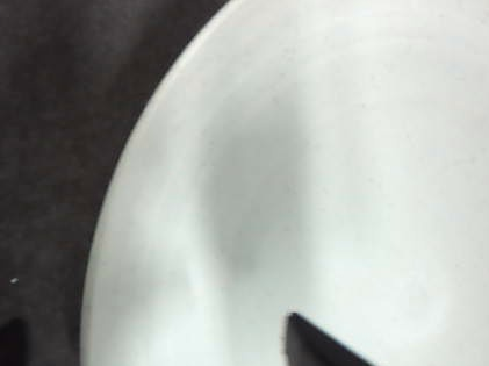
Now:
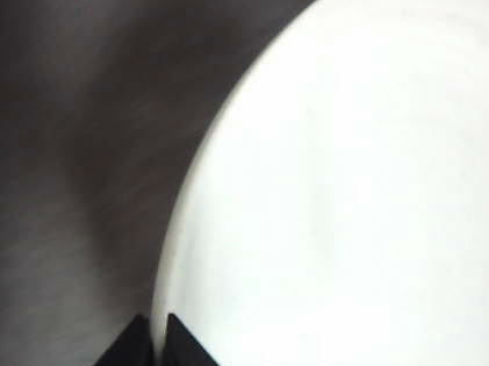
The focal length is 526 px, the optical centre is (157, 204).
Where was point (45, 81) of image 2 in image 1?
out of view
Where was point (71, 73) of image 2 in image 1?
out of view
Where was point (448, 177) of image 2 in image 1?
out of view
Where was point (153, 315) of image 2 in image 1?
on the gripper
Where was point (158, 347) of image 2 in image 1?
on the gripper
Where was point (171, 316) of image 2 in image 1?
on the gripper
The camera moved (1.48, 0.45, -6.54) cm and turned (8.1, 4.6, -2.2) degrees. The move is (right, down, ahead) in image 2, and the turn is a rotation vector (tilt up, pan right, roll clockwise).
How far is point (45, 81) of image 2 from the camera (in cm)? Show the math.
Same point in image 1: out of view, so can't triangulate
Depth ≈ 20.2 cm
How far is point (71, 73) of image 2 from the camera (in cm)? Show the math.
Same point in image 1: out of view, so can't triangulate
Depth ≈ 20.5 cm
